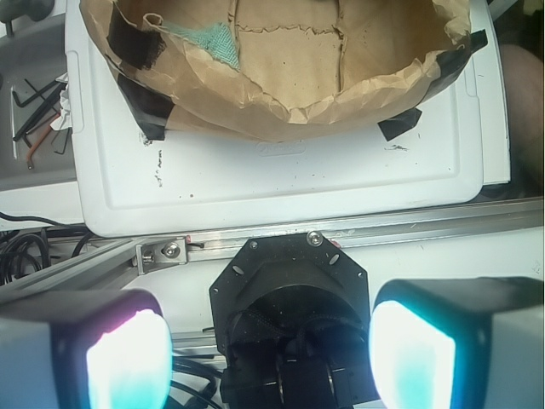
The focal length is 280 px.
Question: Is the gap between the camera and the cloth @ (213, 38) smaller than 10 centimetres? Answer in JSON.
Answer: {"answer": false}

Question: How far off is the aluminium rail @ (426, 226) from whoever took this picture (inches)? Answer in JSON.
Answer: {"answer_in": 11.3}

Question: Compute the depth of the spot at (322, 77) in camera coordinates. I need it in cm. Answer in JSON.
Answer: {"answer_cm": 27.2}

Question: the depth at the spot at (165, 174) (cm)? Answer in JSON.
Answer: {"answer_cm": 29.7}

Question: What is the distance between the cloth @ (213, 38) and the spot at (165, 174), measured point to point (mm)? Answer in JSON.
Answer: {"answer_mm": 144}

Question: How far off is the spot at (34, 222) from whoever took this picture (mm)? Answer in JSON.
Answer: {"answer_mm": 325}

